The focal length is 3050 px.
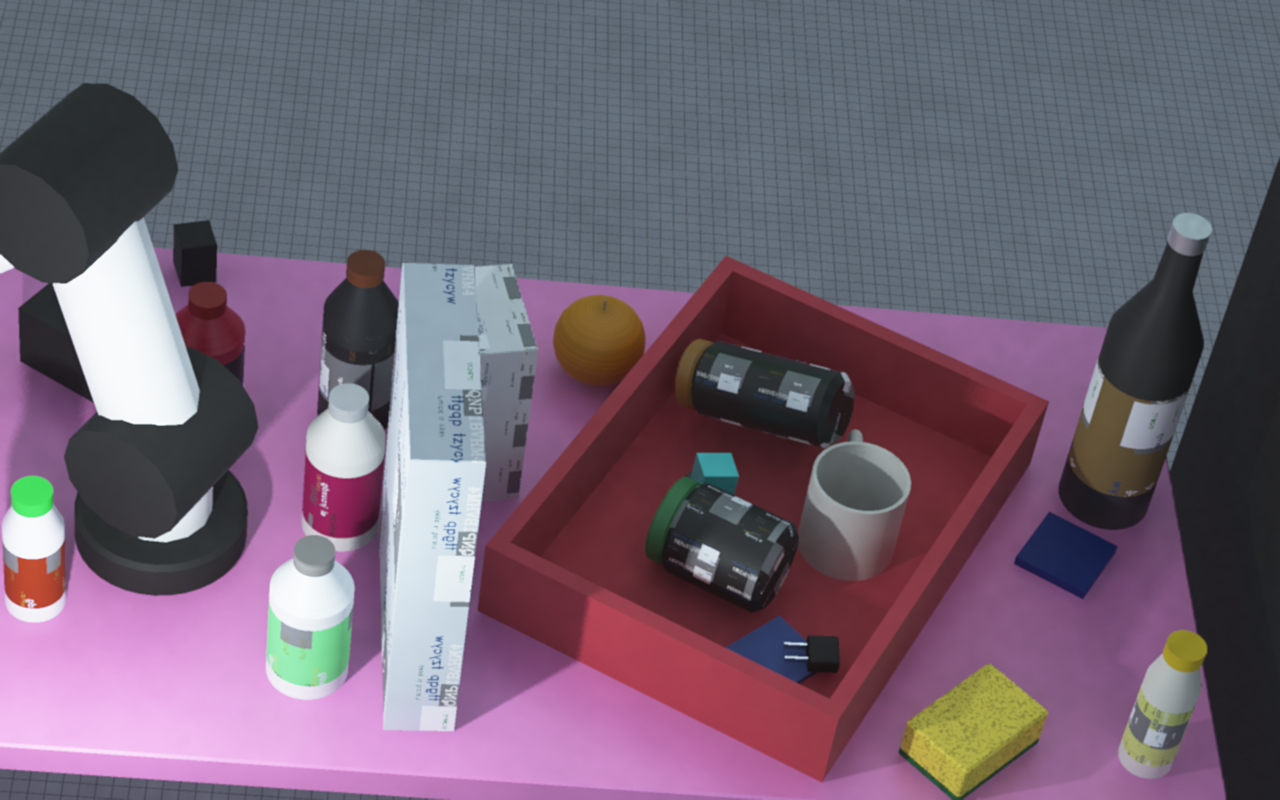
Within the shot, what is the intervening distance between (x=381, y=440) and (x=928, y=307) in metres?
1.400

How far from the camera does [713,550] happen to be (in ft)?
7.685

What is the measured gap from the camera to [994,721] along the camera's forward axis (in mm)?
2289

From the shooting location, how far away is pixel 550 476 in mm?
2363

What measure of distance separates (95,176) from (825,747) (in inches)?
26.50

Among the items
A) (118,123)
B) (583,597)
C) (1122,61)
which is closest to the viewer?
(118,123)

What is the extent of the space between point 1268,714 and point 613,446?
1.872 ft

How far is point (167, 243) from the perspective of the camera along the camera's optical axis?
3.538m

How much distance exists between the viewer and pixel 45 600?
2.283 m

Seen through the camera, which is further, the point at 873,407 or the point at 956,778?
the point at 873,407

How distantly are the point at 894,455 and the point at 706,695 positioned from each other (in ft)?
0.882

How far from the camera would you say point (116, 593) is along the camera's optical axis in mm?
2326

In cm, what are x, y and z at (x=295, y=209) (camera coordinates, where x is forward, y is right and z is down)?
(360.5, -40.8, -22.5)

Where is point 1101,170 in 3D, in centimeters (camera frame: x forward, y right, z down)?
(383.6, 58.1, -28.9)

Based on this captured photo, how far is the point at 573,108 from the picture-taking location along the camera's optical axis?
379.8 cm

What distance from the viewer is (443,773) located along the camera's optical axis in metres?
2.241
